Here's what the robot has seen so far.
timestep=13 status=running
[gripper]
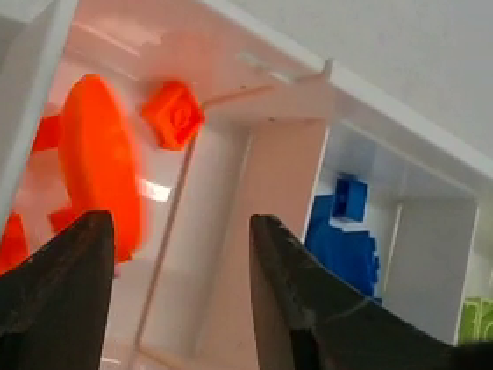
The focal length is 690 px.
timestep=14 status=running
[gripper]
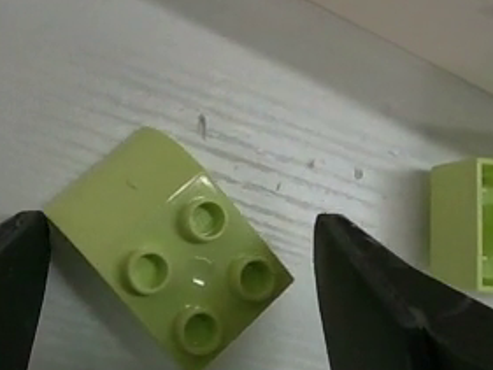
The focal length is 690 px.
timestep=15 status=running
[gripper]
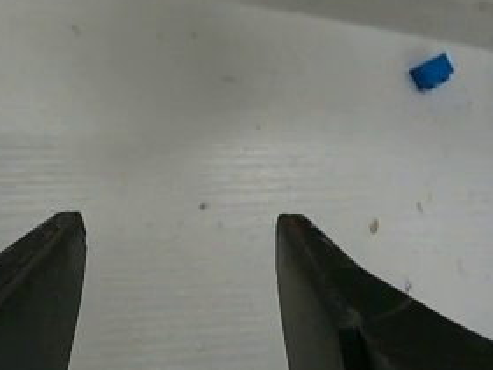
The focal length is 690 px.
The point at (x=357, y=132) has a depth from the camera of 27 centimeters.
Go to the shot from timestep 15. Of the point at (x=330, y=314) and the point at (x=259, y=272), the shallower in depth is the point at (x=330, y=314).
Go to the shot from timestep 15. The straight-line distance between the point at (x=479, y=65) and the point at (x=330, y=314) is 24 centimeters.
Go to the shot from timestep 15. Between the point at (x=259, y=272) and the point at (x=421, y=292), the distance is 7 centimeters.
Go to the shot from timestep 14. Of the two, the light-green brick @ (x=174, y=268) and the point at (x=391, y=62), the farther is the point at (x=391, y=62).
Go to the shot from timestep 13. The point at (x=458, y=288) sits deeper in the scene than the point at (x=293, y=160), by 4 centimeters.
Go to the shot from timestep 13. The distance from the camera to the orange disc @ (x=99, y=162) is 18 centimeters.
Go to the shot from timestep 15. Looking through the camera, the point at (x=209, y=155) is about 24 centimeters away.
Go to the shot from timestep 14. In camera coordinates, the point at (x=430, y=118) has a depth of 19 centimeters.
